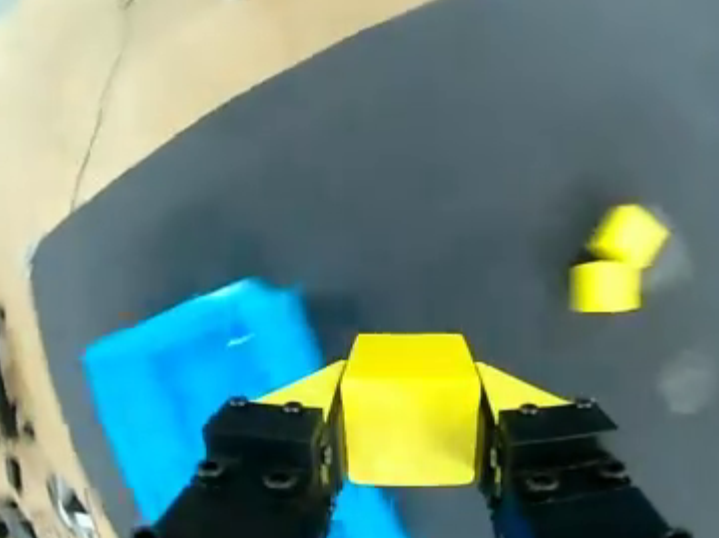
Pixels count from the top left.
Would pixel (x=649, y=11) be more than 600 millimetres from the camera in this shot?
no
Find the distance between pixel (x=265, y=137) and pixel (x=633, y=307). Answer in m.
about 0.301 metres
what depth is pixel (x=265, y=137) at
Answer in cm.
about 31.7 centimetres
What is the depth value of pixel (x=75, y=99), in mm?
about 1403 millimetres
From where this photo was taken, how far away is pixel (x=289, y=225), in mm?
about 305 millimetres
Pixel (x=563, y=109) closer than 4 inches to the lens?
no
